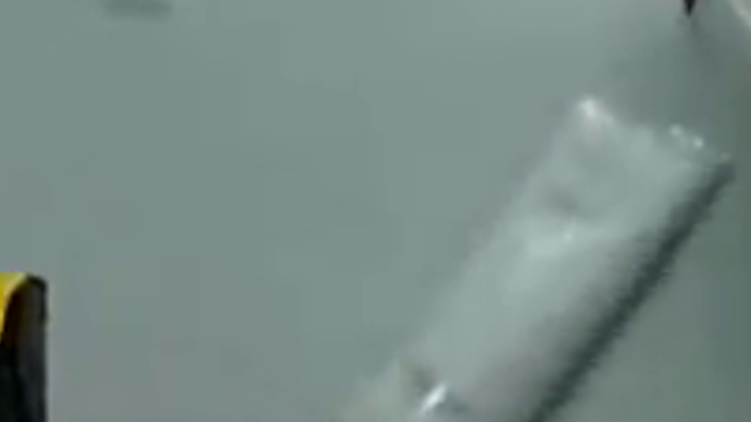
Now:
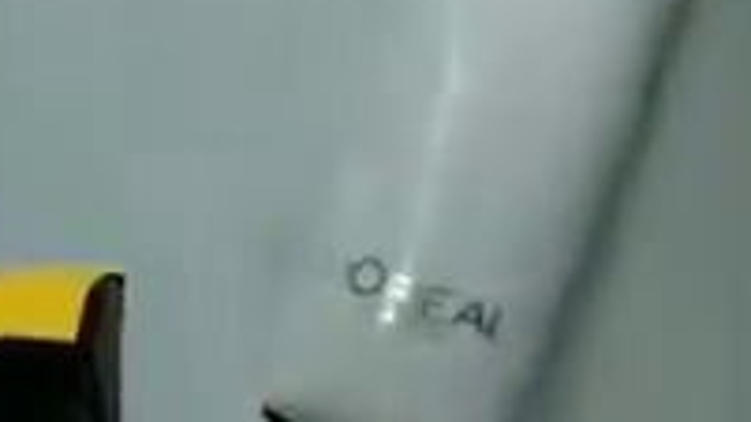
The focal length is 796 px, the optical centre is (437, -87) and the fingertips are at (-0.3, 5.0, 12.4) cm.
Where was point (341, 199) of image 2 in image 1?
[416, 342]
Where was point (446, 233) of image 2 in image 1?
[469, 369]
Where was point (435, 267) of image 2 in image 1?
[458, 384]
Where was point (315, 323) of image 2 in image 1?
[385, 396]
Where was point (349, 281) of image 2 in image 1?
[410, 379]
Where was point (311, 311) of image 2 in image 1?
[385, 390]
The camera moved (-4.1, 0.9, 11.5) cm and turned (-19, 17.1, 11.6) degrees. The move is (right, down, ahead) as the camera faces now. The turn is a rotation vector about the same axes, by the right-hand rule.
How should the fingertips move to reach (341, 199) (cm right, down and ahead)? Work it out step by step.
In image 1: (416, 342)
Lens distortion: too large to triangulate
Depth: about 14.4 cm
Right of the camera: about -1.8 cm
Down from the camera: about 5.5 cm
From the fingertips = (right, down, depth) - fingertips = (-1.8, 5.5, 14.4) - (-0.3, 5.0, 12.4) = (-1.5, 0.5, 2.0) cm
Would closing now pinch that exact spot? no
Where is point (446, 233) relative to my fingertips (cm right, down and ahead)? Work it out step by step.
In image 1: (469, 369)
Lens distortion: too large to triangulate
Depth: about 13.4 cm
Right of the camera: about 0.2 cm
Down from the camera: about 5.7 cm
From the fingertips = (right, down, depth) - fingertips = (0.2, 5.7, 13.4) - (-0.3, 5.0, 12.4) = (0.5, 0.7, 1.0) cm
Would closing now pinch that exact spot? maybe
